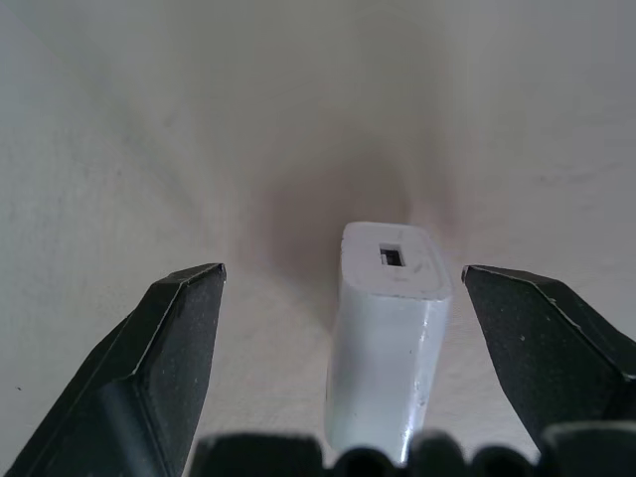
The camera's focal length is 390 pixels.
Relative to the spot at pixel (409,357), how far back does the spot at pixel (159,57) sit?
2.2 centimeters
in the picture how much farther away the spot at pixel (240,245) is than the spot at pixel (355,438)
2.6 centimeters
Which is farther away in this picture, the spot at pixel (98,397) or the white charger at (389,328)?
The white charger at (389,328)
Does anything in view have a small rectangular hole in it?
Yes, it does.
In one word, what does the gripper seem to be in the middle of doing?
Grasping
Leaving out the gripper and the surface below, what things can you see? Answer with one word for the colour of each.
White
